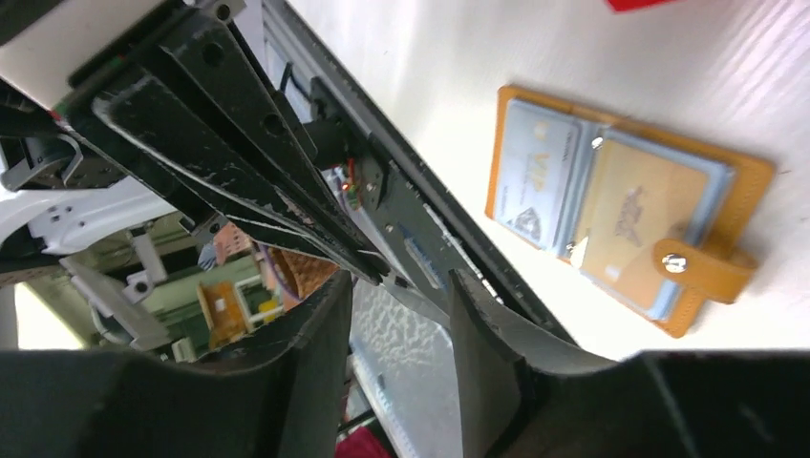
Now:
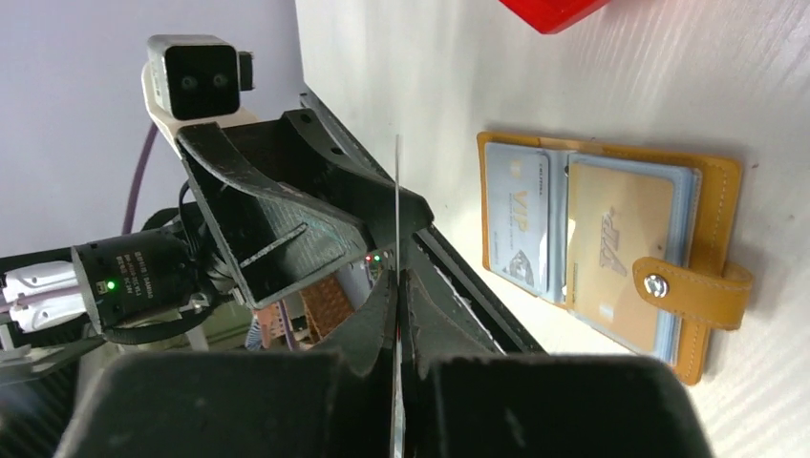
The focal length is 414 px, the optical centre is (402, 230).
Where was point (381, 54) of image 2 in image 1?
out of view
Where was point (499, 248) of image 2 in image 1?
[506, 201]
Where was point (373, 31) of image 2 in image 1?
out of view
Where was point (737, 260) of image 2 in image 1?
[745, 247]
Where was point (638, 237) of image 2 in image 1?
[660, 216]
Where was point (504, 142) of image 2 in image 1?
[531, 102]
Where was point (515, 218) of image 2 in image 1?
[530, 178]
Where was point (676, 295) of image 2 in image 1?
[689, 272]
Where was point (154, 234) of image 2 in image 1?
hidden
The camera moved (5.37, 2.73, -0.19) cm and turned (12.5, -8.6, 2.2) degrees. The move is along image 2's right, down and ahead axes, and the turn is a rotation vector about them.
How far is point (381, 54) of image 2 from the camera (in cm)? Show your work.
In image 1: out of view, so can't triangulate
Depth ≈ 40.0 cm
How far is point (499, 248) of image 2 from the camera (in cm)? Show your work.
In image 1: (506, 201)
Lens distortion: small
With the camera's turn undone = (506, 201) rotated by (-12.5, 8.6, -2.2) degrees = (577, 287)
Shift in x = 577 − 499 = 78 px
Pixels from centre = 577 − 402 = 175 px
Depth = (focal length × move right − pixels from centre × move ahead) / shift = (414 × 5.37 − 175 × (-0.19)) / 78 = (2223.18 − (-33.25)) / 78 = 2256.43 / 78 = 28.9 cm
